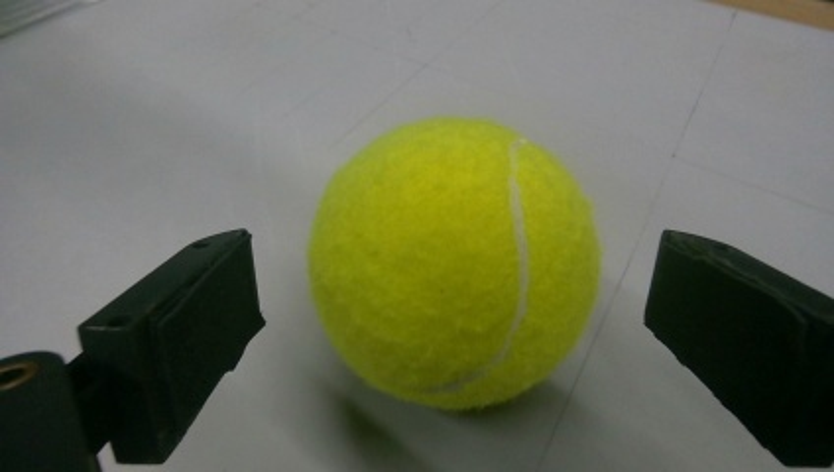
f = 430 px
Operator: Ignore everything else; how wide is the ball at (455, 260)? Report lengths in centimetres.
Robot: 5.7 cm
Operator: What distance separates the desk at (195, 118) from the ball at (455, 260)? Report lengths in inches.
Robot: 6.4 in
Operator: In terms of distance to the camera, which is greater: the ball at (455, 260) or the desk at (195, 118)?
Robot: The desk
